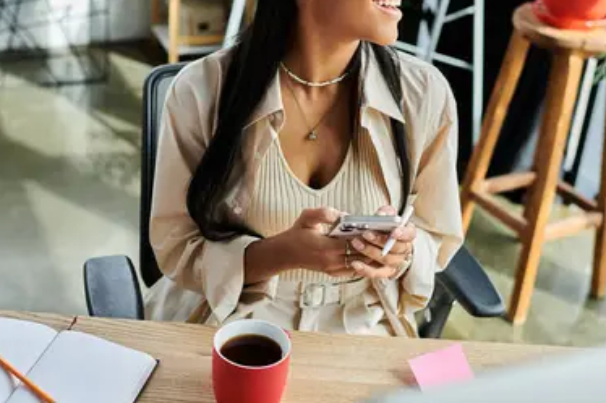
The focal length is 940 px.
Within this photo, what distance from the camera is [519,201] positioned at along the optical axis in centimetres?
323

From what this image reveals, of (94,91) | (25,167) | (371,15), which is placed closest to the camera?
(371,15)

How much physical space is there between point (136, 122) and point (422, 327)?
2172 mm

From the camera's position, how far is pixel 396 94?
4.92 feet

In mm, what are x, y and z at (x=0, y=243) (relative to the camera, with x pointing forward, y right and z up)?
(2767, -901, -126)

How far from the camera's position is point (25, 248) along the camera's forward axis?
9.04 feet

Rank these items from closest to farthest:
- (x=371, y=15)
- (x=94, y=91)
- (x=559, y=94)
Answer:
(x=371, y=15), (x=559, y=94), (x=94, y=91)

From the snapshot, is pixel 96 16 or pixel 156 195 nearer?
pixel 156 195

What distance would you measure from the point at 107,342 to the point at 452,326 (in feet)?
5.00

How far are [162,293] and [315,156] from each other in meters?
0.34

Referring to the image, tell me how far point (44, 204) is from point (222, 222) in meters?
1.66

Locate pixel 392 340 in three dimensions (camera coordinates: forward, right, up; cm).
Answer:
(127, 12, -19)

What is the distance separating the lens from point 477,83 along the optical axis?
2.98m

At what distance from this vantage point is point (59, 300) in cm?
255

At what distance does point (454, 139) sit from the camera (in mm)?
1531

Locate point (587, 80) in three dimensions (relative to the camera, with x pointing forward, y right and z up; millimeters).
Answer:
(3031, 916, 392)

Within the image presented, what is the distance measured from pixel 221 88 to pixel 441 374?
1.86 ft

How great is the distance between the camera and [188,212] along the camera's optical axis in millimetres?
1448

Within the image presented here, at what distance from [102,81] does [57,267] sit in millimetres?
1342

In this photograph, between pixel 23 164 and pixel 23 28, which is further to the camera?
pixel 23 28

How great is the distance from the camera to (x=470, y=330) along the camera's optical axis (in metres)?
2.54

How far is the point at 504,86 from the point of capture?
251 cm

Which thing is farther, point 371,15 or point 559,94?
point 559,94
